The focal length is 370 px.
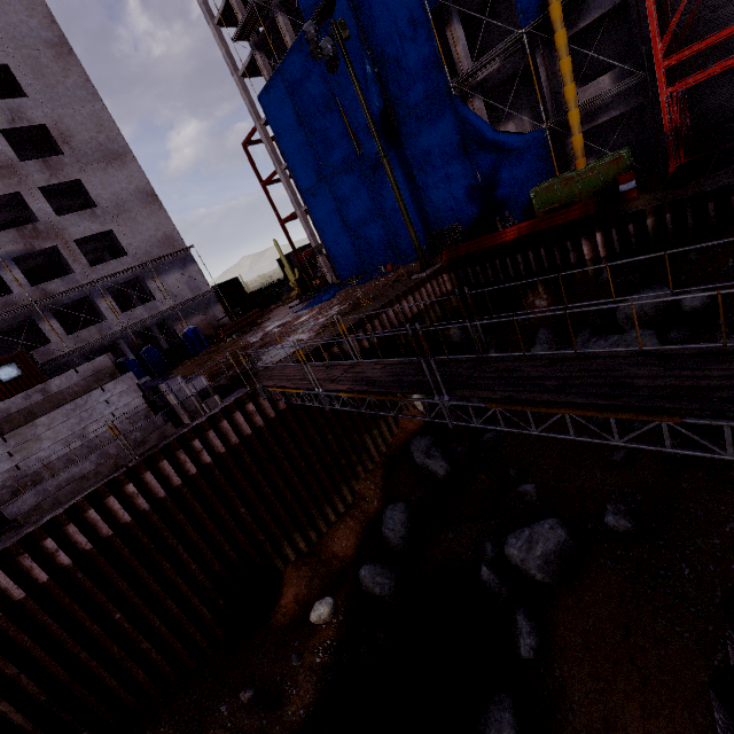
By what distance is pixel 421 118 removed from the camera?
70.4ft

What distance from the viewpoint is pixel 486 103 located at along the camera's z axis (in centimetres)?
2406

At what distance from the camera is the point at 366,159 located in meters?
25.5

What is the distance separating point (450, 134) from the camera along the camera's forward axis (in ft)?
68.4

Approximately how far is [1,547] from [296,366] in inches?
337

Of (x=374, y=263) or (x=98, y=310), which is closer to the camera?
(x=374, y=263)

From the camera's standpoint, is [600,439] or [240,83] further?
[240,83]

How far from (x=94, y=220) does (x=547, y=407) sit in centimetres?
3614

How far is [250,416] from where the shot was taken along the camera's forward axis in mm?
12516

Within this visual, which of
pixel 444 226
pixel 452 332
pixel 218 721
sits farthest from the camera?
pixel 444 226

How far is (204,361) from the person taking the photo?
24.9 m

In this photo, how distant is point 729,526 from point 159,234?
125 feet

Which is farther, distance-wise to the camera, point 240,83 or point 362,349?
point 240,83

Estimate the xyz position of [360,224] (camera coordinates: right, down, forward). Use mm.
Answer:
(-498, -11277, 28984)

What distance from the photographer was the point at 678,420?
3.83 m

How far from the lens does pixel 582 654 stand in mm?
7180

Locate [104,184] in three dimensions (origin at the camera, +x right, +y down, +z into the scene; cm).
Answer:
(-2108, -1471, 2952)

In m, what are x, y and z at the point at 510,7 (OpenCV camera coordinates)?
(8.16, -20.37, 20.80)

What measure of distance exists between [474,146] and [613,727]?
76.1ft

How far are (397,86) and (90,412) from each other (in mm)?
22957

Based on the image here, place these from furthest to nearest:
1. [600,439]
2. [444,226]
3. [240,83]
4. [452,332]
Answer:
[240,83]
[444,226]
[452,332]
[600,439]

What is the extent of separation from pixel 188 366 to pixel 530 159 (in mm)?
24615

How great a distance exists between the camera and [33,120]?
2691cm
